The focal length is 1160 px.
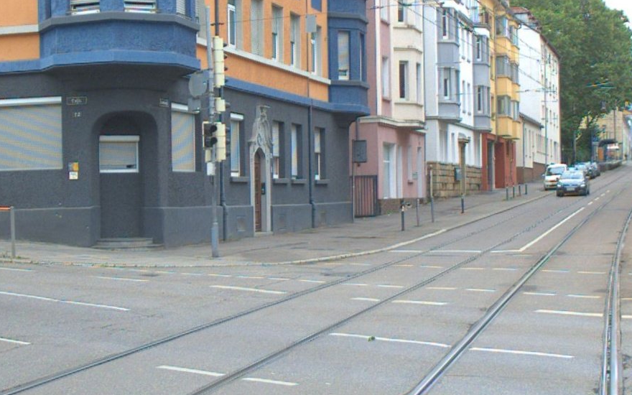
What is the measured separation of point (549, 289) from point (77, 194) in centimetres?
1370

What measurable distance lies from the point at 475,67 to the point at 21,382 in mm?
68487

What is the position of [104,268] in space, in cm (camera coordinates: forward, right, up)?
(2251, -414, -133)

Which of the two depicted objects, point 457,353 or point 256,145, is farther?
point 256,145

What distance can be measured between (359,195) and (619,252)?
24729 mm

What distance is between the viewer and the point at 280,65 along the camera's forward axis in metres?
37.6

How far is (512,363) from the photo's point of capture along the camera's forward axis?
1072cm

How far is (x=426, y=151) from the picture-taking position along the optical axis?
64.1 meters

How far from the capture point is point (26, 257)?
24310mm

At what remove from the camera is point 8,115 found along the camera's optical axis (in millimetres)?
28681

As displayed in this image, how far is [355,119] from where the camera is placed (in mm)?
51166

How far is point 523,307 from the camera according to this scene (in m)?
15.5

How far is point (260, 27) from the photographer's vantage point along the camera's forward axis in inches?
1439

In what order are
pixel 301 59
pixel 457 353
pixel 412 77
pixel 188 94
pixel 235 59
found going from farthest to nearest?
1. pixel 412 77
2. pixel 301 59
3. pixel 235 59
4. pixel 188 94
5. pixel 457 353

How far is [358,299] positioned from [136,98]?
12922 millimetres

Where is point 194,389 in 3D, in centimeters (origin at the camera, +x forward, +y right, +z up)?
(926, -97, -147)

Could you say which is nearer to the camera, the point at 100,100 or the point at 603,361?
the point at 603,361

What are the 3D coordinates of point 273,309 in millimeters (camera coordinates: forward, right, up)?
(15370, -555, -1415)

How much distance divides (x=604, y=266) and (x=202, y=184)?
12.3 m

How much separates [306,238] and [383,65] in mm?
21506

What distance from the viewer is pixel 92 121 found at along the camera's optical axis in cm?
2790

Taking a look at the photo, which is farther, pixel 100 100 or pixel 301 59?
pixel 301 59

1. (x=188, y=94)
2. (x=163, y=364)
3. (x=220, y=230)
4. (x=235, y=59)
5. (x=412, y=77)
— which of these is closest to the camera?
(x=163, y=364)
